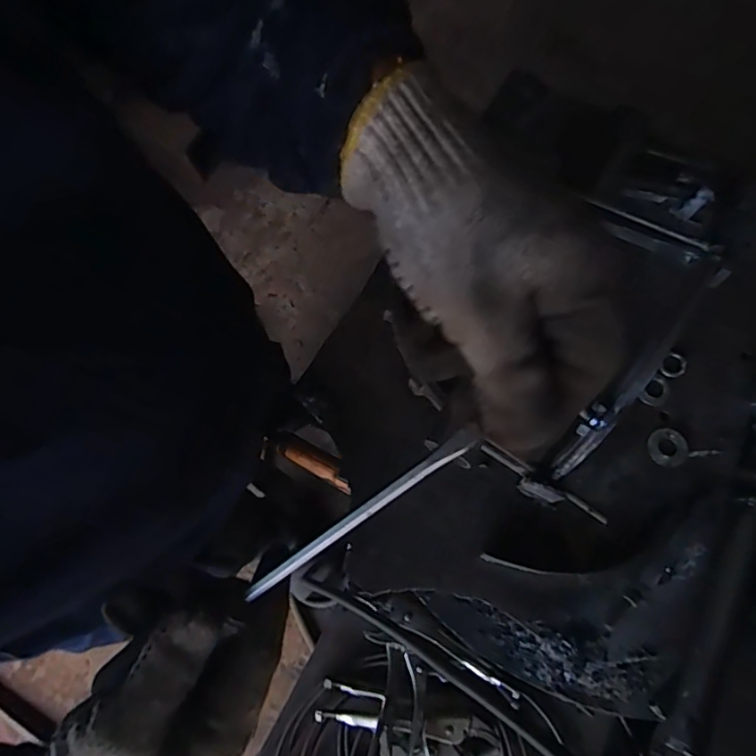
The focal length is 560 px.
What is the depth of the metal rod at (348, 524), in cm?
24.7
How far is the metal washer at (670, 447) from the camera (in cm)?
38.7
